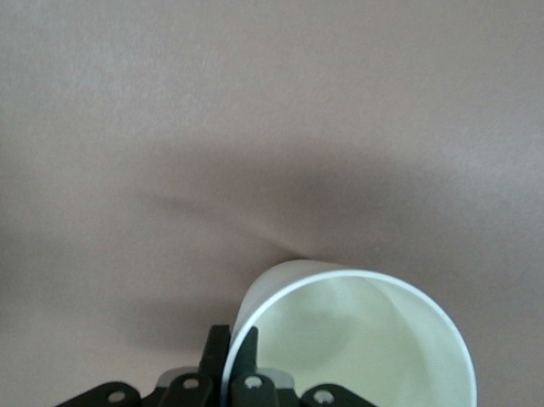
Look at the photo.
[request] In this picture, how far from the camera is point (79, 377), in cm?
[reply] 21.3 centimeters
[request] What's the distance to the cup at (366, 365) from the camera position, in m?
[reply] 0.190 meters
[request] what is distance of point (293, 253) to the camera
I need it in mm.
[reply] 212 millimeters
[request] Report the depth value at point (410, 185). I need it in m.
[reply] 0.212 meters
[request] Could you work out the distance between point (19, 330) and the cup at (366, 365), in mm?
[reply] 168 millimeters
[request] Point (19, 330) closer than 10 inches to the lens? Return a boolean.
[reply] True
